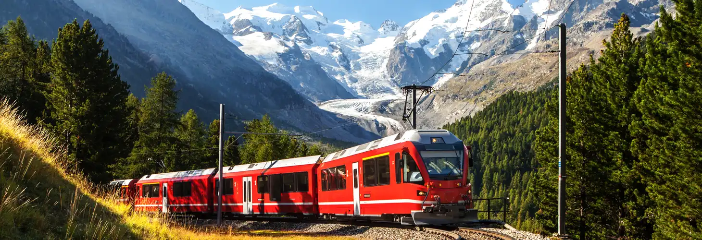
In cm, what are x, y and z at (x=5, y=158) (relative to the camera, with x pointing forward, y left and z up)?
(850, 544, -61)

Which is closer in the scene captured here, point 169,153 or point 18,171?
point 18,171

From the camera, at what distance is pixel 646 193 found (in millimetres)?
32969

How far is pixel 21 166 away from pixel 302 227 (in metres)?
19.4

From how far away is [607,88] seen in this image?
117ft

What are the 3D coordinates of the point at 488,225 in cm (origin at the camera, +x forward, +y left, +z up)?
(2144, -544, -420)

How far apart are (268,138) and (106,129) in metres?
36.1

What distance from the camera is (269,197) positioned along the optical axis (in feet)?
108

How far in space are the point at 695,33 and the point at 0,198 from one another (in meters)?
26.5

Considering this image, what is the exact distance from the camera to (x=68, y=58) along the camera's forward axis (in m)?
39.8

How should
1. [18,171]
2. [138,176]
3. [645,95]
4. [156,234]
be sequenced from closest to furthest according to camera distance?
[18,171], [156,234], [645,95], [138,176]

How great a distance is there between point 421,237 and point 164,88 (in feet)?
164

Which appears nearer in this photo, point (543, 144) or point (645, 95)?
point (645, 95)

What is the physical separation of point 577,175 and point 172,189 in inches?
1184

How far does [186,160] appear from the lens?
6862 centimetres

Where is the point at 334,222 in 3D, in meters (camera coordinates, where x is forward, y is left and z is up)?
(27.36, 0.84, -5.17)

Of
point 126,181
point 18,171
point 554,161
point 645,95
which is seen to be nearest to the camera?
point 18,171

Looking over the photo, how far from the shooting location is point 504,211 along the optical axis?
67.3ft

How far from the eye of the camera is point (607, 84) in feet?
119

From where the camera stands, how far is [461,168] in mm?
20453

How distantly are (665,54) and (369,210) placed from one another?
21.6m

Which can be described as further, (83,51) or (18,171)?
(83,51)

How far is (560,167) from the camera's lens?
1752cm
